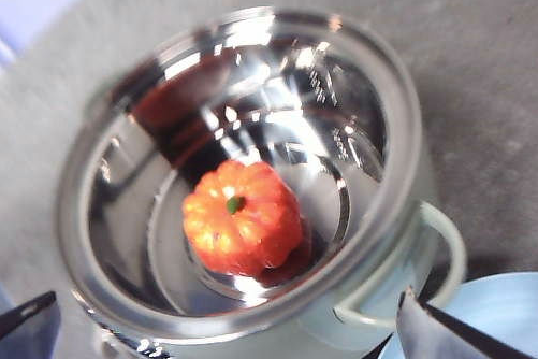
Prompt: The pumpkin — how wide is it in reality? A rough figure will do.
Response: ~3 inches.

